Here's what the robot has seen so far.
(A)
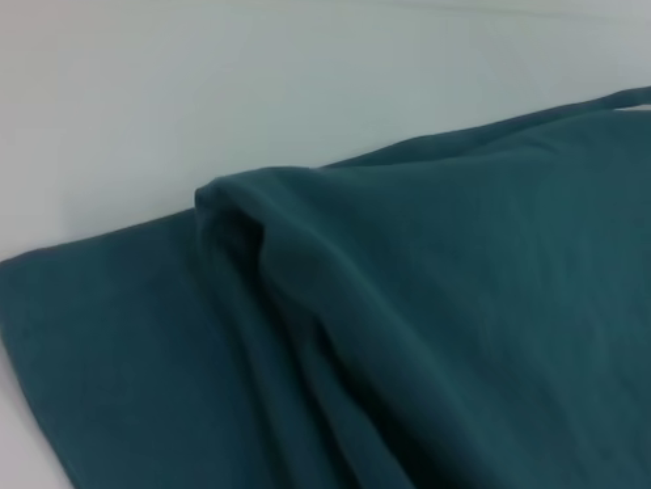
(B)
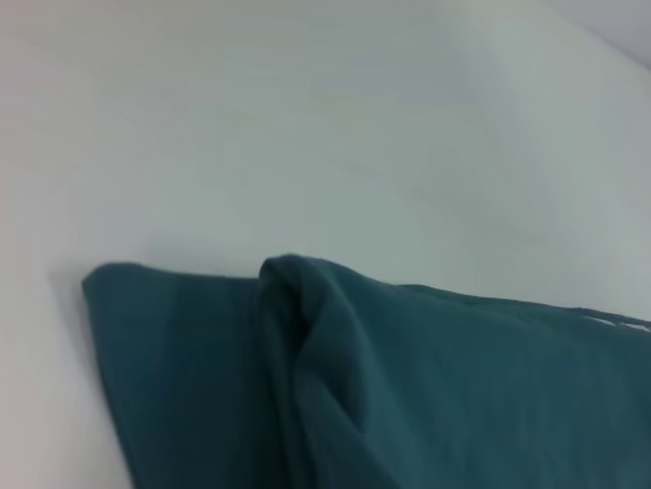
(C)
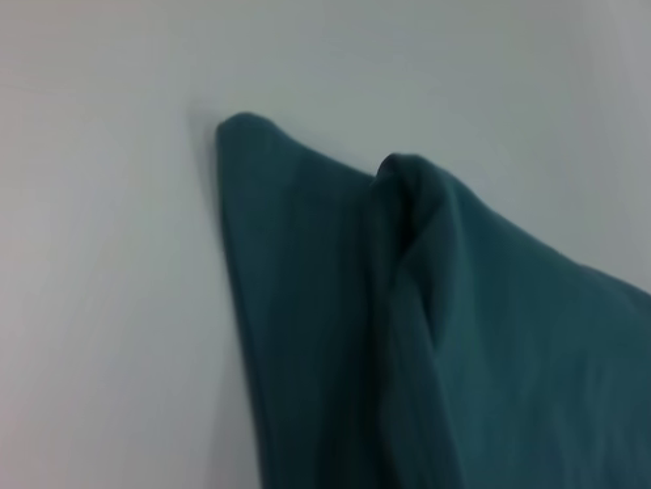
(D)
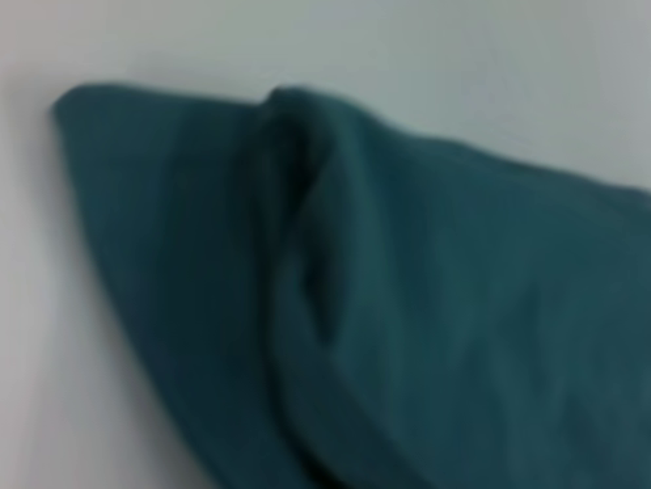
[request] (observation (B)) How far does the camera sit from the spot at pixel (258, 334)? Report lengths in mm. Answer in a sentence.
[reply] The camera's distance to the spot at pixel (258, 334) comes out to 300 mm.
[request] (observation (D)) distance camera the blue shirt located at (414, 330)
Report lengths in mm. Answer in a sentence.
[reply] The camera is separated from the blue shirt located at (414, 330) by 266 mm.
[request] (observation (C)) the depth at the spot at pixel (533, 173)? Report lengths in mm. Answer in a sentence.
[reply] As far as I can tell, the spot at pixel (533, 173) is 469 mm from the camera.
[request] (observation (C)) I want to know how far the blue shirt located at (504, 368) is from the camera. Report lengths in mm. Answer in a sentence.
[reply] The distance from the camera to the blue shirt located at (504, 368) is 320 mm.
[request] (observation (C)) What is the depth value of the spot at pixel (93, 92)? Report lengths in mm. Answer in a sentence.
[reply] The camera sees the spot at pixel (93, 92) at a depth of 246 mm.
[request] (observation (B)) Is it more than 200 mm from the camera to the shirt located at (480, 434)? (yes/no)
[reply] yes
